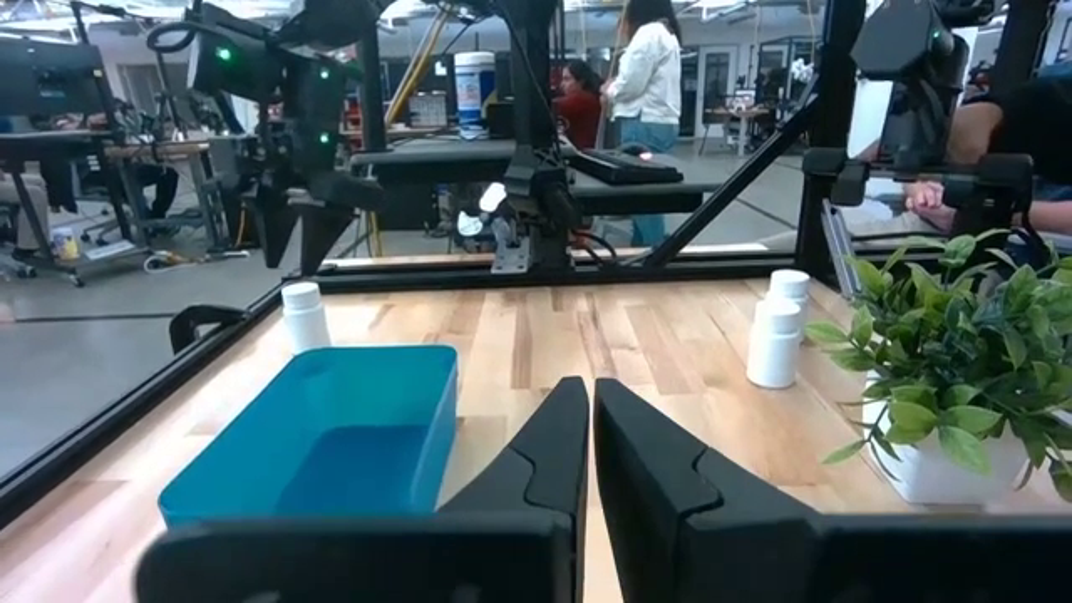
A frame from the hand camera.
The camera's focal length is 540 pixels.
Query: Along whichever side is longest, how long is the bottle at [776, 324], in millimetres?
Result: 83
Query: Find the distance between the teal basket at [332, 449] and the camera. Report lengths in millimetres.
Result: 434
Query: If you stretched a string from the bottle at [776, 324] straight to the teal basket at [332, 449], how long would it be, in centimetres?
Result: 39.3
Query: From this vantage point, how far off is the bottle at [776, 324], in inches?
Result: 19.0
